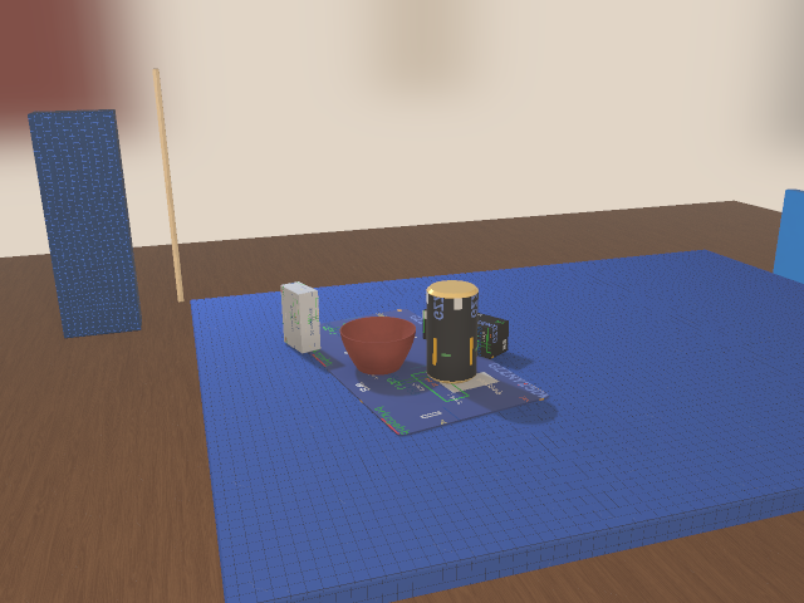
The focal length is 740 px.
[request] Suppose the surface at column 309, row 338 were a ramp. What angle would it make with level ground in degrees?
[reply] 90 deg
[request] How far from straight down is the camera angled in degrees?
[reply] 72 deg
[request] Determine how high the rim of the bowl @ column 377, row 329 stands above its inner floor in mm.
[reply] 48 mm
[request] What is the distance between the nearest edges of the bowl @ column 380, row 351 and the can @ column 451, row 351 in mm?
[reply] 18 mm
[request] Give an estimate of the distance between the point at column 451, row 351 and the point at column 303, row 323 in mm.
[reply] 232 mm
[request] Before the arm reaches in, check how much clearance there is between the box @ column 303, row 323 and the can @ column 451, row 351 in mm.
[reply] 174 mm
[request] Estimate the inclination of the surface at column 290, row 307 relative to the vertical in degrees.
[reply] 0 deg
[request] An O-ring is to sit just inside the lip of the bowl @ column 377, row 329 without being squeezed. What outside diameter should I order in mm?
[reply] 99 mm
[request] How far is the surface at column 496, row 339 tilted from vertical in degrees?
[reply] 0 deg
